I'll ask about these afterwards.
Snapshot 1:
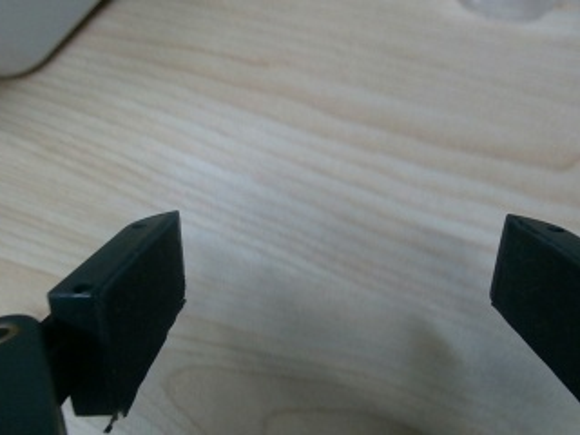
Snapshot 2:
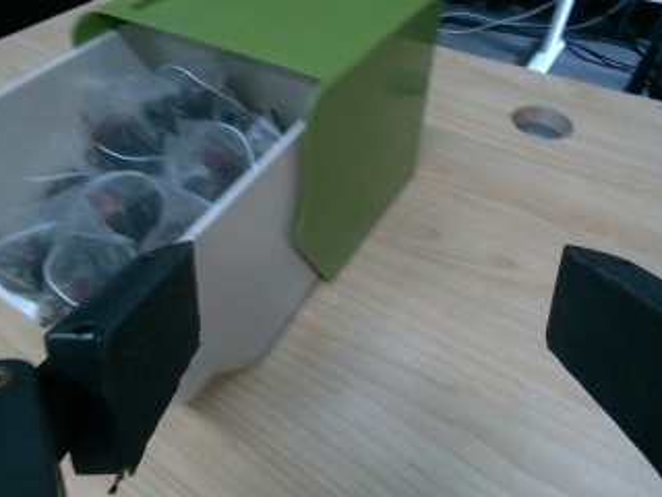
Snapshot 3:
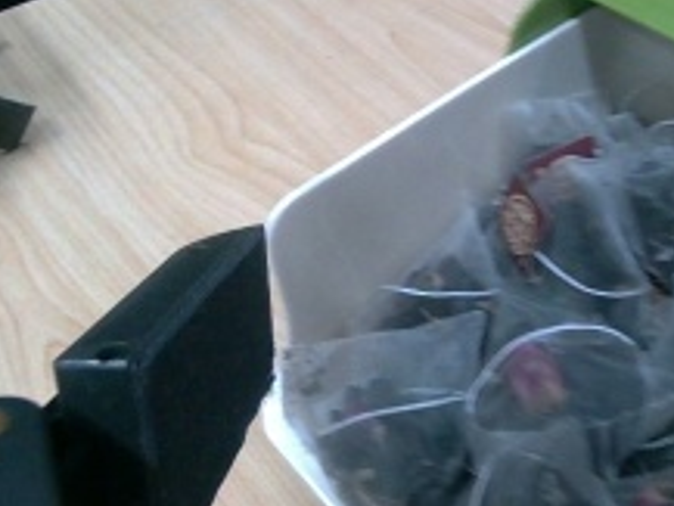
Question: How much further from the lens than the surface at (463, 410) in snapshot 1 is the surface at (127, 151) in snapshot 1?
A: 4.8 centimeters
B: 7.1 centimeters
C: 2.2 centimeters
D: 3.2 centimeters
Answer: A

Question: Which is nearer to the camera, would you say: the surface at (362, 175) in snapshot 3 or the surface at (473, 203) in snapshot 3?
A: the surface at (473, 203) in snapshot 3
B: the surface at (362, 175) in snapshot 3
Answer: B

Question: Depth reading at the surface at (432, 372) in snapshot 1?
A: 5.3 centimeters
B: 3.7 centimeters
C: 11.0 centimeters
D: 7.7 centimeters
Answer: C

